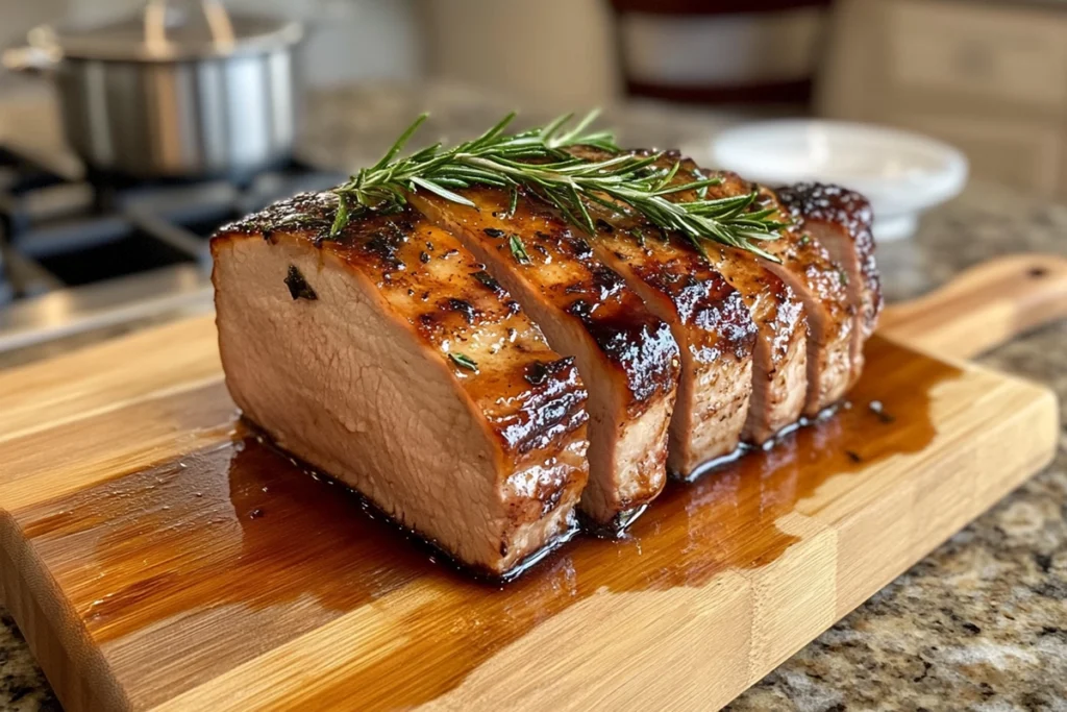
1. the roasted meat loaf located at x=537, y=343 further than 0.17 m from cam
Yes
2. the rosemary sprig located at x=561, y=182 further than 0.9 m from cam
No
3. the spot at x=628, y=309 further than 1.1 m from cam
No
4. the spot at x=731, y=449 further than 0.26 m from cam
Yes
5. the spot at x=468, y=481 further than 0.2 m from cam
Yes
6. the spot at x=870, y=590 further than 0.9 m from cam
No
